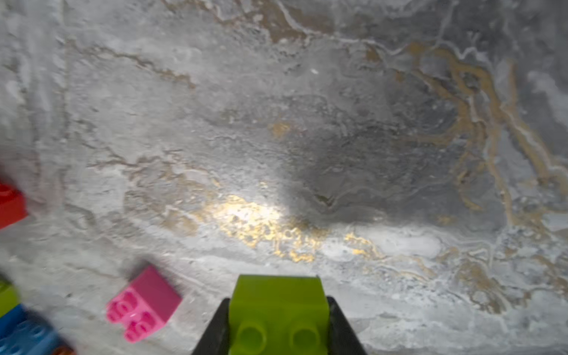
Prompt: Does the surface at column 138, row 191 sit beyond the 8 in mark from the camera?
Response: Nope.

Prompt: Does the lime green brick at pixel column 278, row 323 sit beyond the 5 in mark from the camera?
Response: Nope.

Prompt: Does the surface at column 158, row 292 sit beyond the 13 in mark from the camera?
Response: Nope.

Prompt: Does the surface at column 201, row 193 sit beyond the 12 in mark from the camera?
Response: Nope.

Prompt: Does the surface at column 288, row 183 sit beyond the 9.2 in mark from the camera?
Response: Nope.

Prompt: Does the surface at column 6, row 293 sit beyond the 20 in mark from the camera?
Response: Nope.

